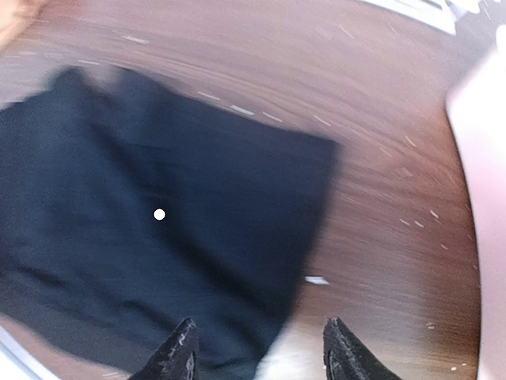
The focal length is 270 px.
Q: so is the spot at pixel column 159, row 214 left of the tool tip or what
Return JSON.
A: {"value": true}
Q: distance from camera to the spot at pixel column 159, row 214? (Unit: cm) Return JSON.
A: {"value_cm": 16.9}
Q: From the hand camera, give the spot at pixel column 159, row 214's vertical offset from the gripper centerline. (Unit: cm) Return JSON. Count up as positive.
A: {"up_cm": 0.4}
